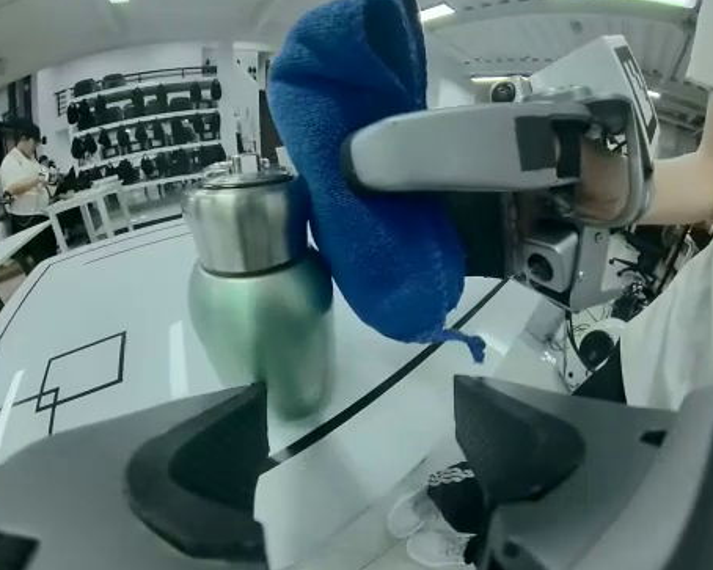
For point x=484, y=239 and point x=346, y=164, whose distance to the camera is larger?
Answer: Point x=484, y=239 is more distant.
Distance of the spot at x=253, y=283 from the lens?
Answer: Looks like 0.099 m.
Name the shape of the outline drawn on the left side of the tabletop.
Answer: Overlapping four-sided outlines
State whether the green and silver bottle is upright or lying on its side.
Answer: Upright
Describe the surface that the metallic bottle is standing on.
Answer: It stands on a glossy white tabletop with black line markings.
Between the spot at x=388, y=252 and the spot at x=253, y=283, how far is it?
Answer: It's about 0.062 m.
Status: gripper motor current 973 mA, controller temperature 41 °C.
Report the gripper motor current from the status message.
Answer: The gripper motor current is 973 mA.
